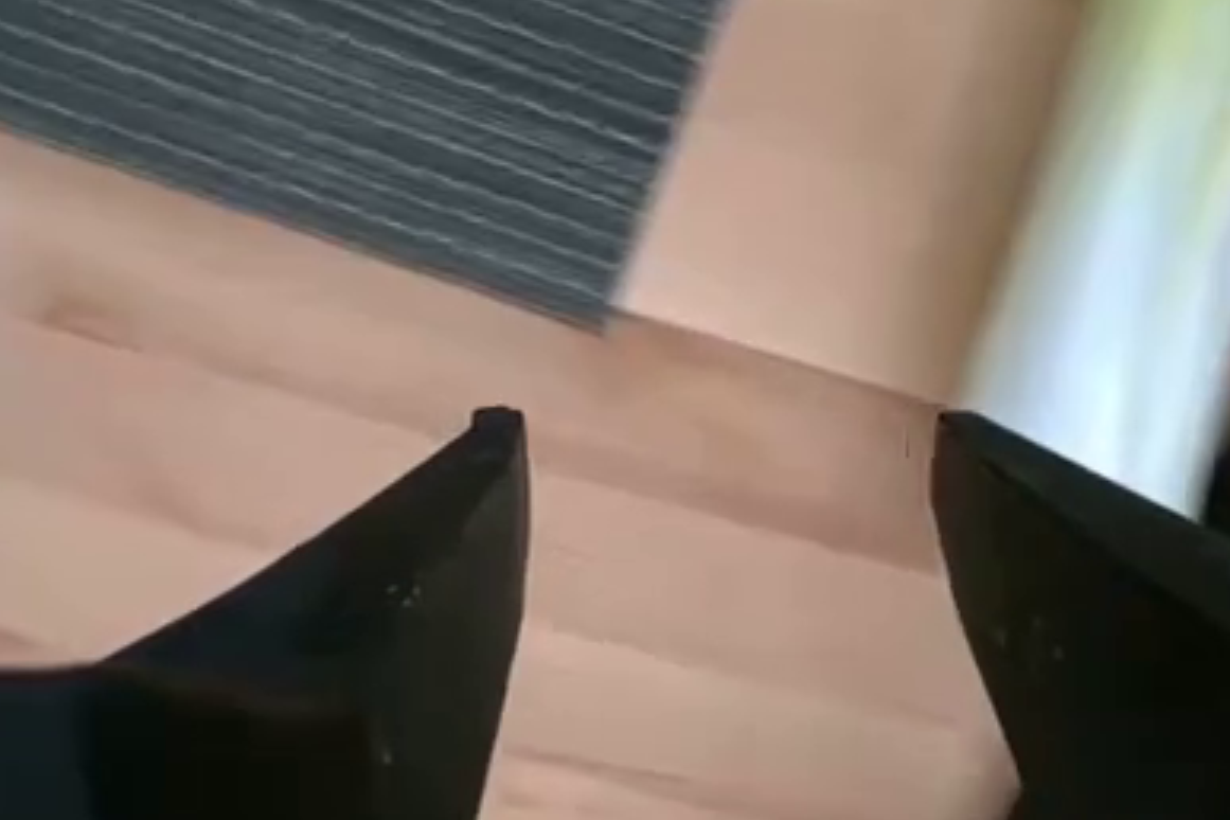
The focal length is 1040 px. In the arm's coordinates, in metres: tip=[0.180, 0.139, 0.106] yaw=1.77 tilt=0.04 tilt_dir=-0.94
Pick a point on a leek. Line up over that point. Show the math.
Leek: pixel (1196, 109)
Spot straight below the gripper: (720, 155)
Gap right in the image ≈ 0.082 m
Gap up in the image ≈ 0.018 m
Image right, in the arm's axes = (cos(yaw), sin(yaw)) = (cos(1.77), sin(1.77)) = (-0.198, 0.980)
Image up, in the arm's axes = (-sin(yaw), cos(yaw)) = (-0.980, -0.198)
Move = gap right × image right + gap up × image up = 0.082 × (-0.198, 0.980) + 0.018 × (-0.980, -0.198) = (-0.034, 0.077) m
New position = tip + move = (0.180, 0.139) + (-0.034, 0.077) = (0.146, 0.216) m
Length of the move = √((-0.034)² + 0.077²) = 0.084 m
Lined up to begin with (within 0.02 m)? 0.084 ≥ 0.02, so no
